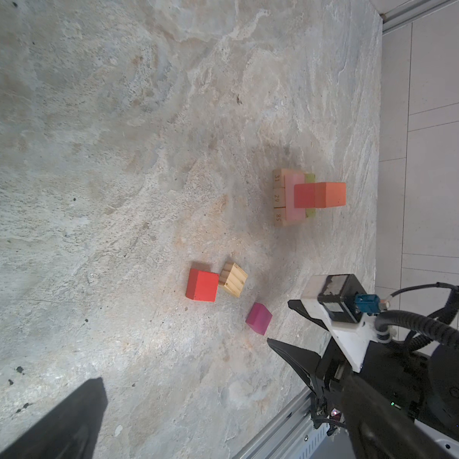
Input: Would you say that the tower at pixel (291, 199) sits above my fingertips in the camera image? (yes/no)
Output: Yes.
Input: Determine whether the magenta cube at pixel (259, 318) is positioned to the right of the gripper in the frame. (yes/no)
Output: Yes.
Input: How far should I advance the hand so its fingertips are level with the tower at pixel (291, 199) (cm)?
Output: Approximately 30.6 cm.
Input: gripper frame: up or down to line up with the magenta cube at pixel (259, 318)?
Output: Down.
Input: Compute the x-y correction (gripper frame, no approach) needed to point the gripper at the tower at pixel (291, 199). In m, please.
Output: 0.105 m to the right, 0.028 m down.
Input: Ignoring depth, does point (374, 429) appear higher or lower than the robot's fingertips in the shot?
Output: Lower.
